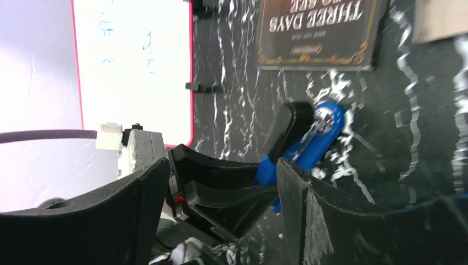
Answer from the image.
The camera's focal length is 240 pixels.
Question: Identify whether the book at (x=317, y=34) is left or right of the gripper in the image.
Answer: right

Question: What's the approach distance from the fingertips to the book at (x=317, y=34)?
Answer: 15 centimeters

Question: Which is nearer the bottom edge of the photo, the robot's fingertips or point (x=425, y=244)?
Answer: point (x=425, y=244)

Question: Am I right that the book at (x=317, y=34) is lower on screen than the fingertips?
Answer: no

